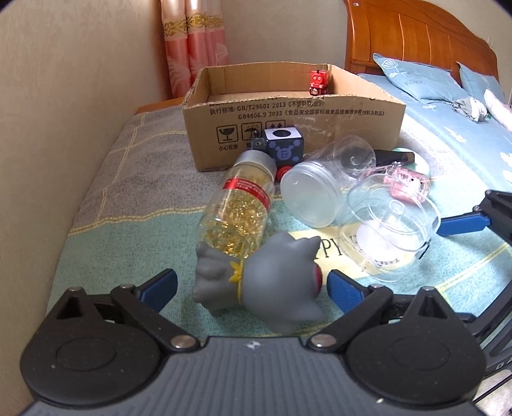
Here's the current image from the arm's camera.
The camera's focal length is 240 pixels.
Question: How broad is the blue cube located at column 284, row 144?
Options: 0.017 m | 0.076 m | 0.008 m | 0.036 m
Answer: 0.036 m

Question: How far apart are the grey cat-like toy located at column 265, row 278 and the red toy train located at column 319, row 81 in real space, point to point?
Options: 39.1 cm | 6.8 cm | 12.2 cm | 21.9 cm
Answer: 39.1 cm

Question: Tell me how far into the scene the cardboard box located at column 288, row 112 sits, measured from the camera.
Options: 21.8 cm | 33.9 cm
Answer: 21.8 cm

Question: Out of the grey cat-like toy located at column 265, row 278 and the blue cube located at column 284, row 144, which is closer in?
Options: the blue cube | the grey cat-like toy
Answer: the grey cat-like toy

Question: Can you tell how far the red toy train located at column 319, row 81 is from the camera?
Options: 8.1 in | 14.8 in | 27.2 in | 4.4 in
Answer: 14.8 in

